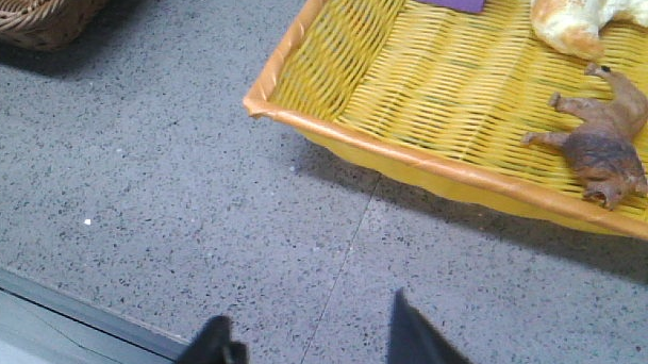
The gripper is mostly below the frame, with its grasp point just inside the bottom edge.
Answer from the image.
Figure out the distance from the fingertips to the brown toy animal near <599, 139>. Report lengths in centimeters.
Roughly 28.1 cm
Which side of the fingers is the yellow basket near <393, 154> on, and how far over (centimeters)?
Right: 4.4 cm
Determine whether the croissant near <584, 5> is within 60 cm of the end-effector fingertips. Answer yes or no.
Yes
how far till the fingertips are even with the yellow basket near <393, 154>
Report lengths in centimeters.
Roughly 18.1 cm
Which way should you move, and how far in each direction, so you point directly at the brown basket near <43, 7> (centimeters)?
Left: 19.6 cm and up: 7.1 cm
Tell me how far into the scene the brown basket near <43, 7> sits, measured from the camera. Report lengths in centimeters.
Roughly 38.6 cm
